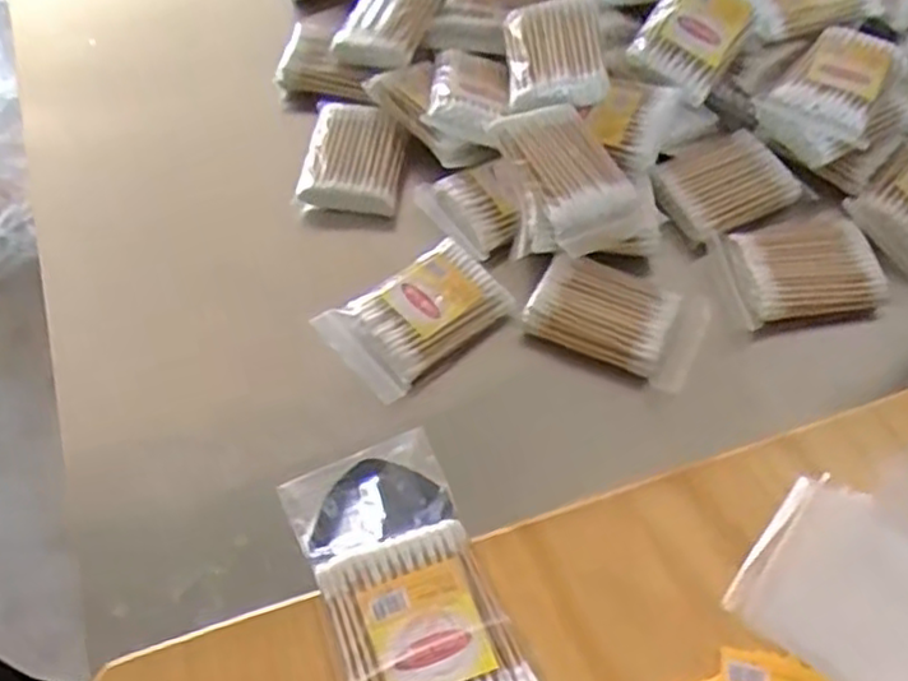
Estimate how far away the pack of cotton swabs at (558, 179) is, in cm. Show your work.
Edges: (533, 109), (612, 247)
Actual span ~ 8.8 cm
Span in pixels = sqrt((612 - 533)**2 + (247 - 109)**2) = 159 px
Focal length ~ 810 px
Depth = focal length * actual span / span in pixels = 810 * 8.8 / 159 = 44.8 cm
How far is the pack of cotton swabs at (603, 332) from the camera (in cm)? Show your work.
Edges: (537, 284), (698, 351)
Actual span ~ 9.3 cm
Span in pixels = sqrt((698 - 537)**2 + (351 - 284)**2) = 174 px
Depth = focal length * actual span / span in pixels = 810 * 9.3 / 174 = 43.3 cm
